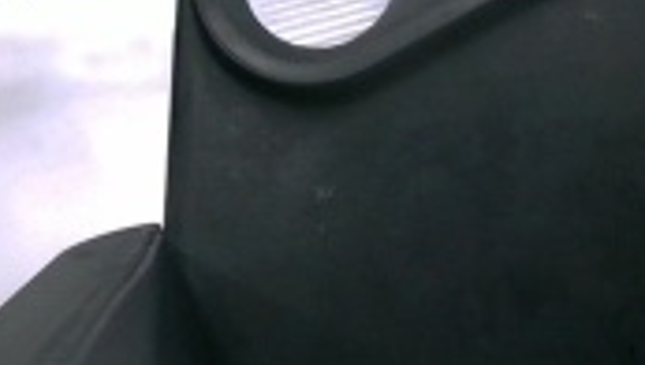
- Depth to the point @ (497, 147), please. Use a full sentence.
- The point @ (497, 147) has a depth from the camera of 8.0 cm.
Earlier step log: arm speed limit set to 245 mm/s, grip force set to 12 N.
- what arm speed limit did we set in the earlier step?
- The arm speed limit was set to 245 mm/s.
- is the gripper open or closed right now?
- Can't tell, since no pair of fingers can be clearly made out in this view.
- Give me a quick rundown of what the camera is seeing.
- A smooth, dark, plastic-looking surface fills most of the view, with a rounded opening at the top showing pale stripes. The left side is a bright, washed-out background, with another dark piece in the lower left corner. The image is blurry, so it's hard to say what the dark object is.
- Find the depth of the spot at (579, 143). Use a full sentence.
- The depth of the spot at (579, 143) is 8.0 cm.
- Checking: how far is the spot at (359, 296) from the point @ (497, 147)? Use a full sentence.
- Taking depth into account, the spot at (359, 296) and the point @ (497, 147) are 2.0 cm apart.
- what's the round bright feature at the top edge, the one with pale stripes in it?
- An opening in the dark surface
